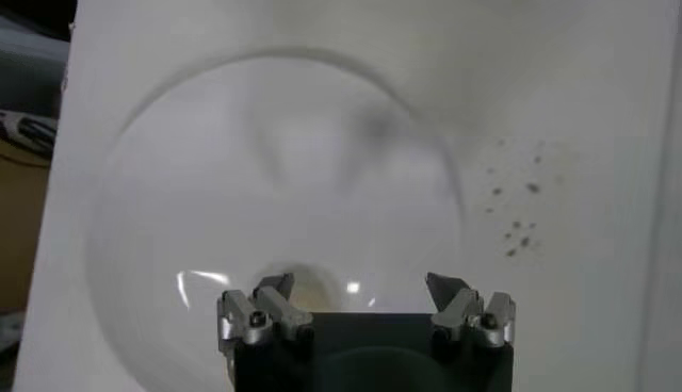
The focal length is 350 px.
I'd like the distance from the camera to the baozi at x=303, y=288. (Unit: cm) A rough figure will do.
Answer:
32
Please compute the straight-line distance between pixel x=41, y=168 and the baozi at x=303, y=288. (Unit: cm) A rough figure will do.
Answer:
103
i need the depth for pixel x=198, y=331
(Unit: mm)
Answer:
307
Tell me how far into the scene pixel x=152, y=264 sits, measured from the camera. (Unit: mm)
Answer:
298
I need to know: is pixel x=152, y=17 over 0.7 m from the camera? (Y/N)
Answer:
N
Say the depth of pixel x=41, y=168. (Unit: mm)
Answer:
952
